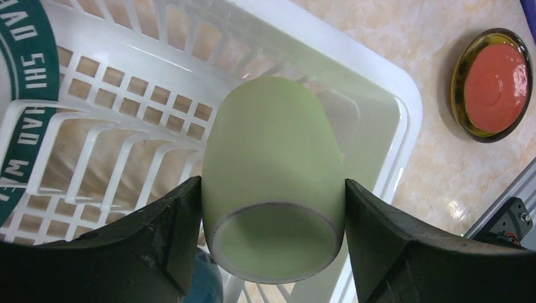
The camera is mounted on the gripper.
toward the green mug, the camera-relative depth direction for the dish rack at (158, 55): closer
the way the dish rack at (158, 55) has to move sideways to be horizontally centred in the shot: right.
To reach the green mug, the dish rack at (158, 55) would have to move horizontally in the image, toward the right.
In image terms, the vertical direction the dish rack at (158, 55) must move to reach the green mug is down.
